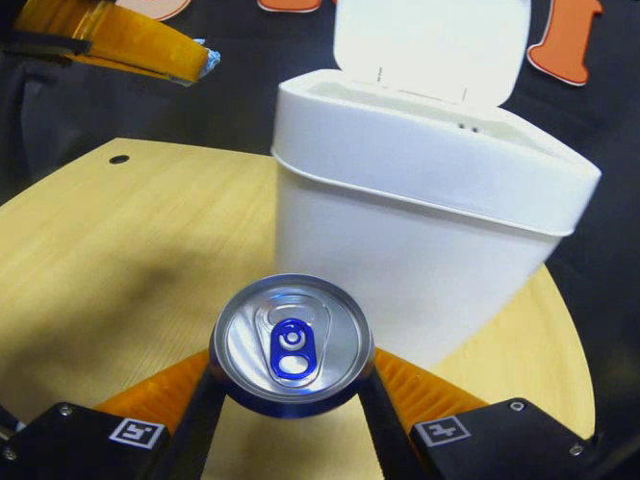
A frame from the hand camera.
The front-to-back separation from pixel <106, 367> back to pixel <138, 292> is 97 mm.
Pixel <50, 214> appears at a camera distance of 440 mm.
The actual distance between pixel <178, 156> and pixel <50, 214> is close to 354 mm.
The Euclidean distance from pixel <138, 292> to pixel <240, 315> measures 319 mm.
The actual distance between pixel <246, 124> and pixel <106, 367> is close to 601 mm.
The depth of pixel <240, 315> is 113 mm.
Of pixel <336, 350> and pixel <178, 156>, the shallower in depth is pixel <336, 350>.
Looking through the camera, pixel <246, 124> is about 630 mm away.
